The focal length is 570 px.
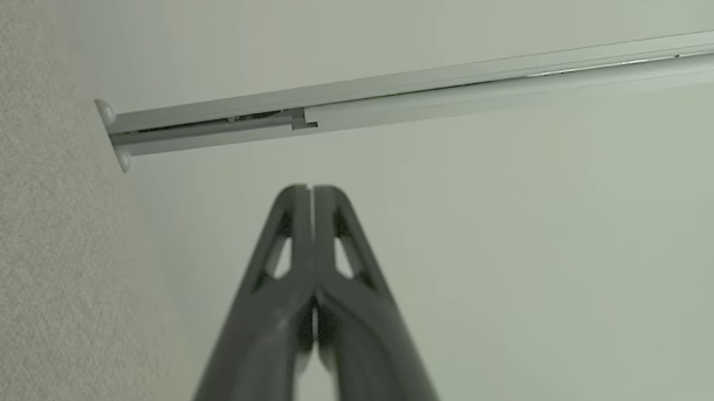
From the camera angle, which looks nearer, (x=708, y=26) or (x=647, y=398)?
(x=708, y=26)

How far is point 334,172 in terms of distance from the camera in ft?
2.699

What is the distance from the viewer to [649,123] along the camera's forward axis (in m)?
0.824

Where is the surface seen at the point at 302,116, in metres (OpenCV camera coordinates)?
(-0.074, -0.117, 0.779)

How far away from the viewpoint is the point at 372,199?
0.856 metres

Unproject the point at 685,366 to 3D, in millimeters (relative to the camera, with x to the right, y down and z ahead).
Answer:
(625, 315, 1143)

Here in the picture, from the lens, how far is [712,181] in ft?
2.919

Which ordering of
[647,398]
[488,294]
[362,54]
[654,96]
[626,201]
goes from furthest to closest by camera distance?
[647,398] > [488,294] > [626,201] > [654,96] > [362,54]

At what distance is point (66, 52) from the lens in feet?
1.194

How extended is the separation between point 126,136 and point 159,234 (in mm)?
162

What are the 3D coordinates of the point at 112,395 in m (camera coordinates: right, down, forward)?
(-0.143, 0.115, 0.337)

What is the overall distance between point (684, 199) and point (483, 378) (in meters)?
0.474

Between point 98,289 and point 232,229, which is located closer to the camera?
point 98,289

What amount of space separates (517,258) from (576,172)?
0.174 metres

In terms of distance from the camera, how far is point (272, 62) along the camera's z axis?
724 millimetres

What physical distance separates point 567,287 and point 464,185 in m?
0.290

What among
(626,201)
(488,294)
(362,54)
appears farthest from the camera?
(488,294)

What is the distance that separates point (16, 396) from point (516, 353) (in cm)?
96.3

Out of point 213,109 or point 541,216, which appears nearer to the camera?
point 213,109

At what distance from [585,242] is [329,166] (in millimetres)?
435

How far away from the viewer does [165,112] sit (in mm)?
753

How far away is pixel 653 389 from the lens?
1.179 metres

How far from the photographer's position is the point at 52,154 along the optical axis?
0.312m
